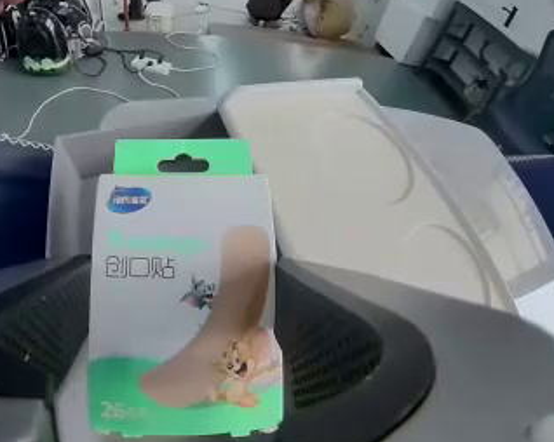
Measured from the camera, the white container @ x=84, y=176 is 6.7 in away.
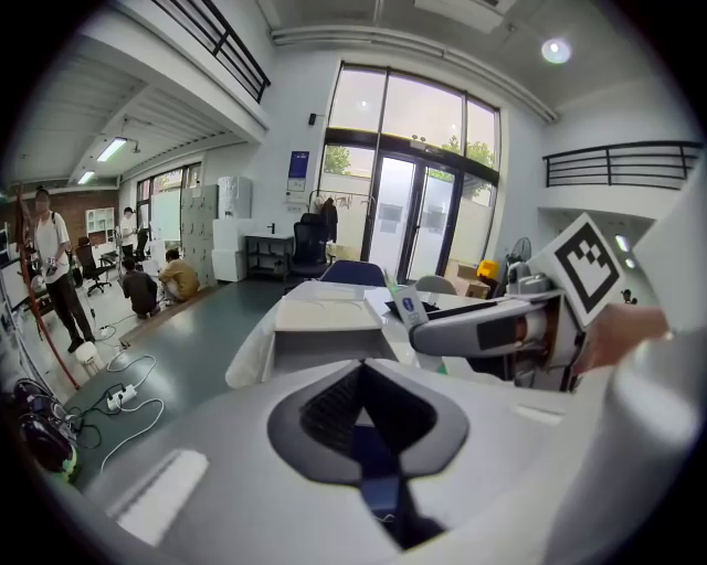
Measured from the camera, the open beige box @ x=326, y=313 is 15.5 in away.
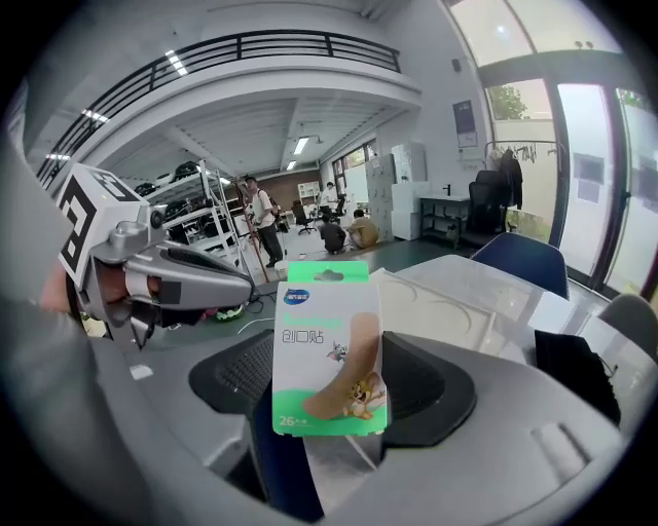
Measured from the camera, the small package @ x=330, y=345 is 3.4 in away.
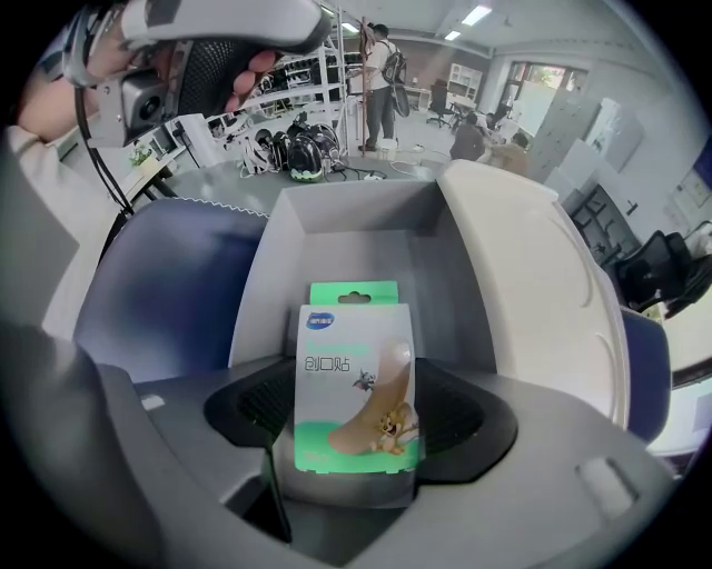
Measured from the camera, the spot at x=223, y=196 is 56.6 in away.
